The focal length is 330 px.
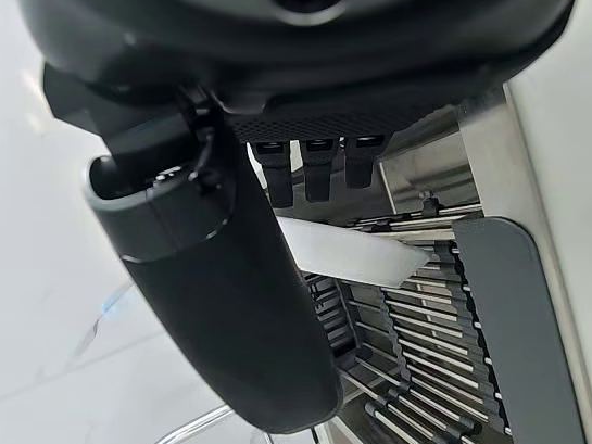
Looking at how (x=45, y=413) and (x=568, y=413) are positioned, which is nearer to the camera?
(x=568, y=413)

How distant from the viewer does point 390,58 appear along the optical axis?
0.047 m

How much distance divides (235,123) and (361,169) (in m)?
0.080

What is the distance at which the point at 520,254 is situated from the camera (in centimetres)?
12.8

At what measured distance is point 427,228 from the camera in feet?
0.659

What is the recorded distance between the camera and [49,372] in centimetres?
40.7

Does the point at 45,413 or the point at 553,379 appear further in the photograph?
the point at 45,413

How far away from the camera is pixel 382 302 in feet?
1.160

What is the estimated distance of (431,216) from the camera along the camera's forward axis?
0.645 feet

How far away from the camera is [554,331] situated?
130 mm

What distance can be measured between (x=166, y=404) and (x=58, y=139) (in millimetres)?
400

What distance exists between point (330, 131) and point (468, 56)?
31mm

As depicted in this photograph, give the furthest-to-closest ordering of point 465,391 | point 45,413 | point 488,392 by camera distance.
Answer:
point 45,413, point 465,391, point 488,392

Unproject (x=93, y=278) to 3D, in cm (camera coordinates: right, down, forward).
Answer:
(-27.8, 7.7, 43.0)

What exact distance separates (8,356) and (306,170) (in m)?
0.491

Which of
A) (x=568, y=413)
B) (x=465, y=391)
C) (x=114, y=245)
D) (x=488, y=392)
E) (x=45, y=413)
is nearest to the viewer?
(x=114, y=245)

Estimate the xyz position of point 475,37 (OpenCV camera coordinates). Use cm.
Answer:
(2.4, -2.5, 4.6)

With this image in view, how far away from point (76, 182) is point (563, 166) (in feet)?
1.642

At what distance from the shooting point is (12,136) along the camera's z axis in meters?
0.405

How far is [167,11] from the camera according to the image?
3.8 cm

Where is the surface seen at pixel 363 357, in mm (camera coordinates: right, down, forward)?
(80, 162, 392)

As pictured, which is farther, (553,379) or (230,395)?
(553,379)
